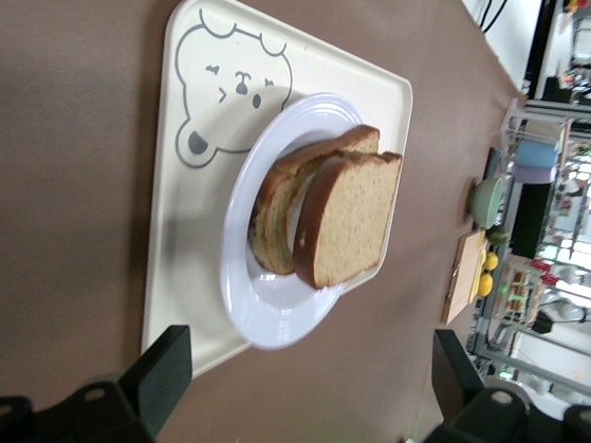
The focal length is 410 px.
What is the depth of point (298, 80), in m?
0.356
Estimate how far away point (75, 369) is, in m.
0.236
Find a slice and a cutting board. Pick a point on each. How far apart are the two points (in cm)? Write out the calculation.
Slice: pixel (348, 204), depth ~ 31.9 cm
Cutting board: pixel (469, 257), depth ~ 114.6 cm
Offset in the image plane ~ 39.8 cm
Depth offset = 114.6 - 31.9 = 82.7 cm
Distance = sqrt(offset in the image plane**2 + depth offset**2) = sqrt(39.8**2 + 82.7**2) = 91.8 cm
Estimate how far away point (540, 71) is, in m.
1.863
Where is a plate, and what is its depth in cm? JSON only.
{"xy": [275, 310], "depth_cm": 35.4}
